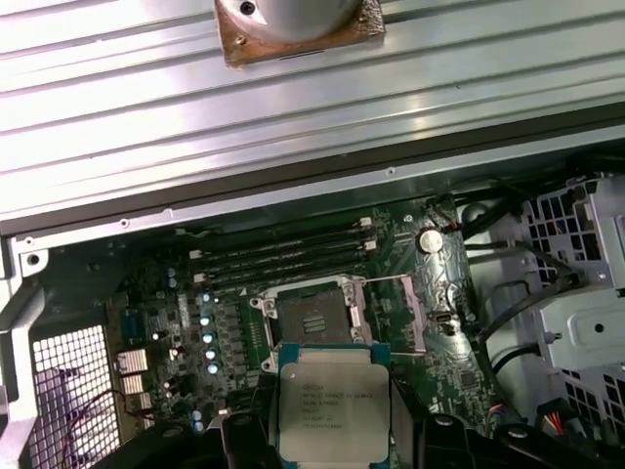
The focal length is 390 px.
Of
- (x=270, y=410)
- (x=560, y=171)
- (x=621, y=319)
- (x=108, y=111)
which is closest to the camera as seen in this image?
(x=270, y=410)

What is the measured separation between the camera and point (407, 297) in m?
0.333

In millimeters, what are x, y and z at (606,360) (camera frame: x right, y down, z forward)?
(194, 80, 251)

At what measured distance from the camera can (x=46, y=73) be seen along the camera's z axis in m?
0.379

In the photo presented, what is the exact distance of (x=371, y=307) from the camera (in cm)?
33.7

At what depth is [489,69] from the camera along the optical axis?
0.374m

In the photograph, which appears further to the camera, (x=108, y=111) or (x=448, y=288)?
(x=108, y=111)

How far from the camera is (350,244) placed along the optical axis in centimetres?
33.8

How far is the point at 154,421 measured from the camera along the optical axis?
1.045ft

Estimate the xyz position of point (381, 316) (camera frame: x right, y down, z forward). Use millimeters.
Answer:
(60, 67, 336)

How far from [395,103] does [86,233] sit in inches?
11.58

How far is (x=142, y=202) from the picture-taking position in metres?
0.194

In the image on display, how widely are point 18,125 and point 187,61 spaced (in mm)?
178

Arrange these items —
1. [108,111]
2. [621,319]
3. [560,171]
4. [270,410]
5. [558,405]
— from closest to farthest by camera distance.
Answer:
[270,410]
[621,319]
[558,405]
[560,171]
[108,111]

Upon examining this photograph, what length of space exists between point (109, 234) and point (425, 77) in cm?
31.8

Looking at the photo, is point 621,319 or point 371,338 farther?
point 371,338

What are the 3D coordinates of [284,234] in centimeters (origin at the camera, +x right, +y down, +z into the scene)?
(-2.5, -0.4, 34.1)

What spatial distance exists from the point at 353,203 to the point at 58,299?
216mm

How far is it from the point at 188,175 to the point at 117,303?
13.4 centimetres

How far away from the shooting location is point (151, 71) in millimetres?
378

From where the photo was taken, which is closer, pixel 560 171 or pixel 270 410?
pixel 270 410

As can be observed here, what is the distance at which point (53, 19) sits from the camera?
1.262 ft

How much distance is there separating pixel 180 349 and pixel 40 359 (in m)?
0.114
